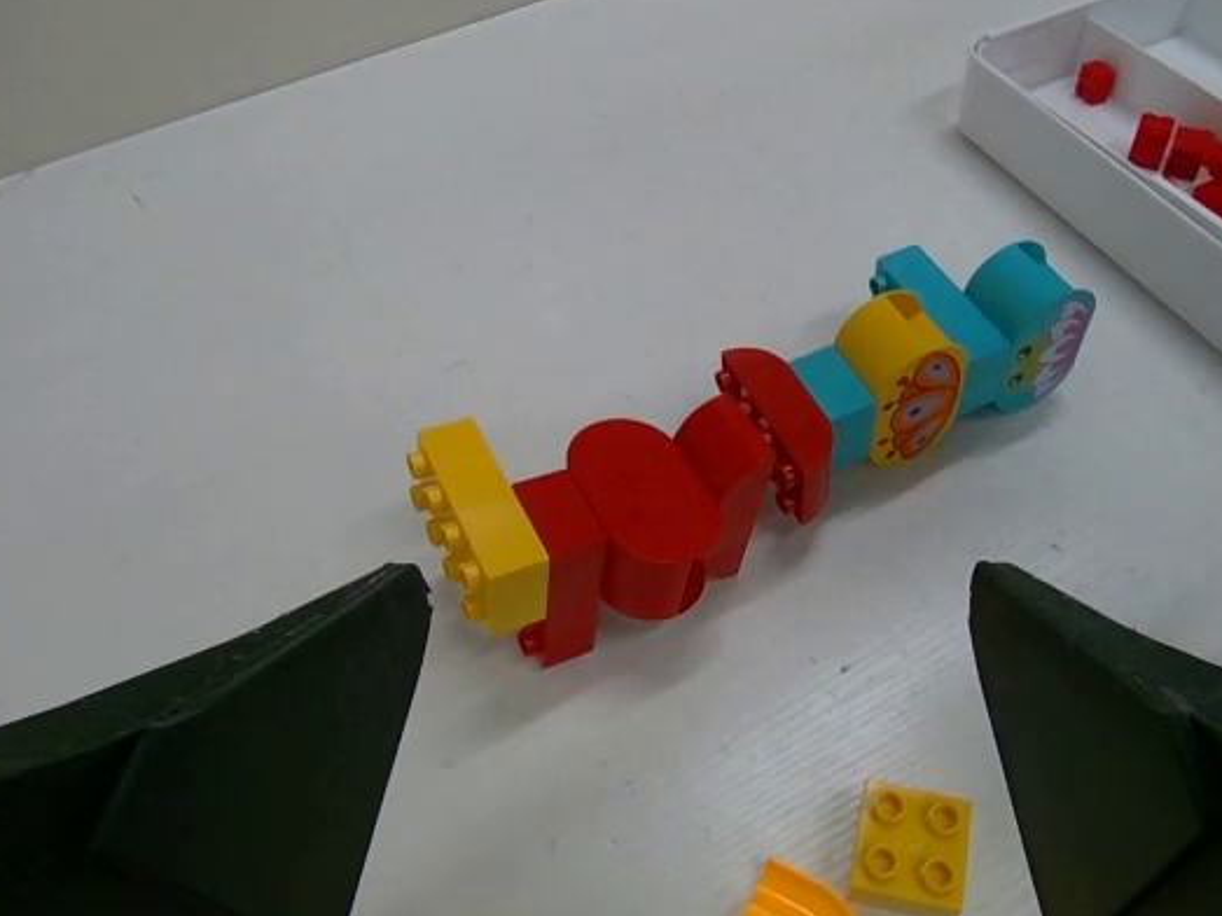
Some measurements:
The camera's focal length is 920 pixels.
Would the red block at x=550, y=498 have to move leftward in the image to sit directly above or below the yellow brick at x=914, y=830?
Options: yes | no
no

To set a block down between the red block at x=550, y=498 and the yellow brick at x=914, y=830 in the image, which side of the red block at x=550, y=498 should it go on, left or right?
Options: left | right
right

Counting pixel rows from the top of the image, which of the yellow brick at x=914, y=830 or the red block at x=550, y=498 has the higher row index?
Options: the red block | the yellow brick
the yellow brick

